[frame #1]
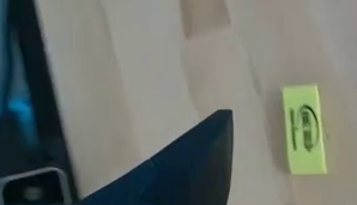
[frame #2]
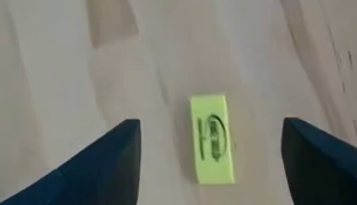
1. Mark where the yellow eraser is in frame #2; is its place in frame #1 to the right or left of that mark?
right
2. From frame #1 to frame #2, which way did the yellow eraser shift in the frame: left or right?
left
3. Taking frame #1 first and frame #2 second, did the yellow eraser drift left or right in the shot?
left
